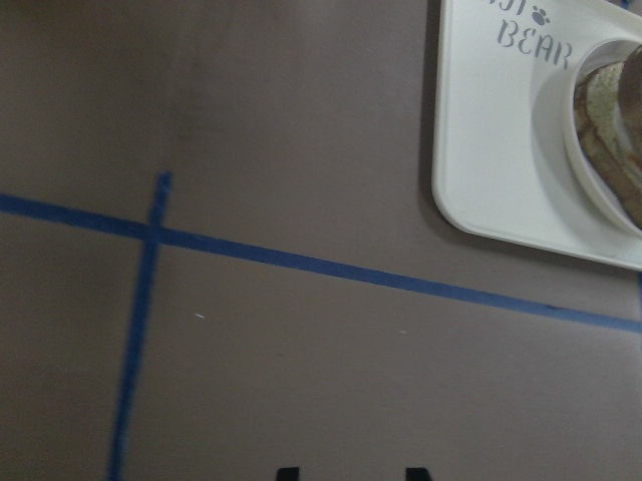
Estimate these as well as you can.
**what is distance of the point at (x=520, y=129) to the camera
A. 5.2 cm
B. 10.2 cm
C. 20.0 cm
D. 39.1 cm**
D. 39.1 cm

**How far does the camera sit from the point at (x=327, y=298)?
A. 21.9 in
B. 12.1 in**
B. 12.1 in

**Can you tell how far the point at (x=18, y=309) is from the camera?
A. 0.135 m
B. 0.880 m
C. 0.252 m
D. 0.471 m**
C. 0.252 m

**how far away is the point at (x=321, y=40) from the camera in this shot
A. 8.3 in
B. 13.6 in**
B. 13.6 in

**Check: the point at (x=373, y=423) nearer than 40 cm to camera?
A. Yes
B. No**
A. Yes

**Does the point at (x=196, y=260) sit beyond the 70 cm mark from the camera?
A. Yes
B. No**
B. No

